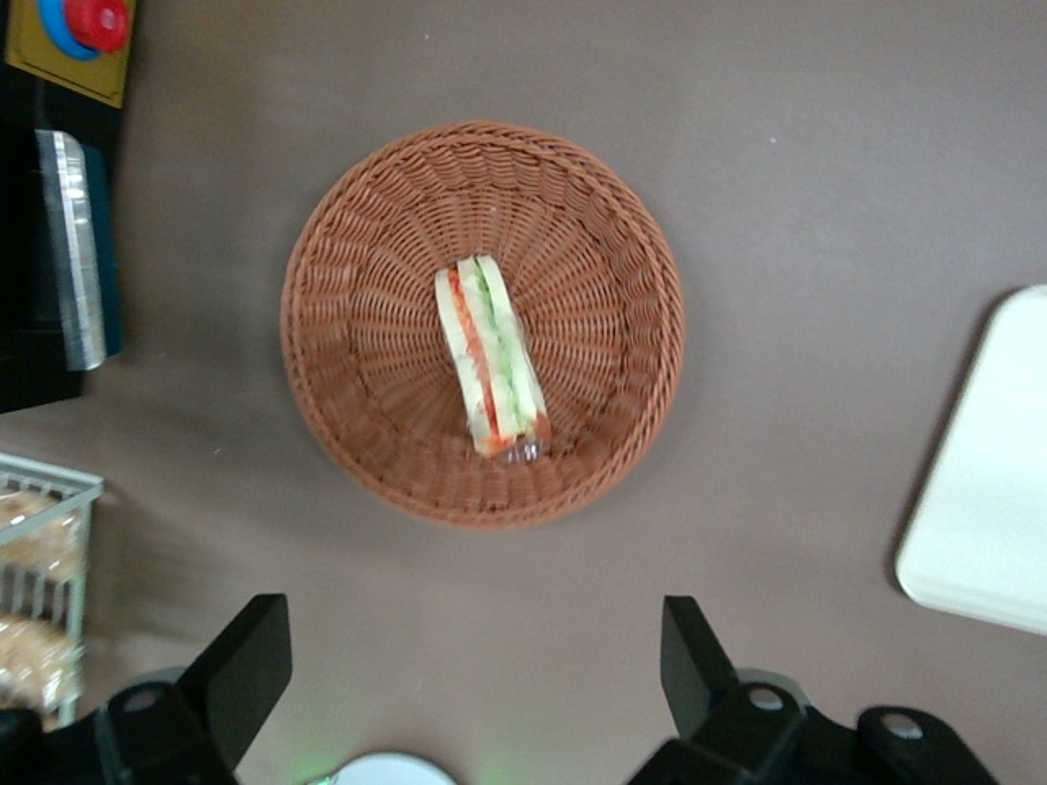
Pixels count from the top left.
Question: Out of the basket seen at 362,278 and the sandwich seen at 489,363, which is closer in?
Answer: It's the sandwich.

